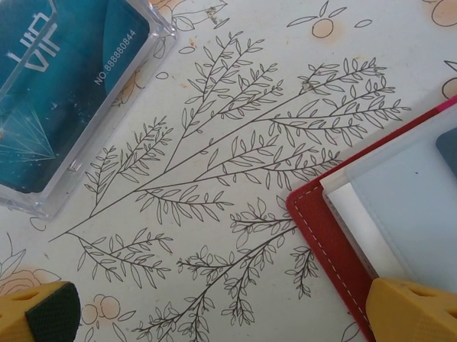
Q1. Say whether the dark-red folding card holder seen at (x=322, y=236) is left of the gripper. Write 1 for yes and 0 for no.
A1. 0

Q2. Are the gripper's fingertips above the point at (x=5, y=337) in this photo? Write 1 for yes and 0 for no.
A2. 1

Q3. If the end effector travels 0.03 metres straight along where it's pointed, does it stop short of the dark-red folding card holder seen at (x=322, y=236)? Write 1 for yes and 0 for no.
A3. 0

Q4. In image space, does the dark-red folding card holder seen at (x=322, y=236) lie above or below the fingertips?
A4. above

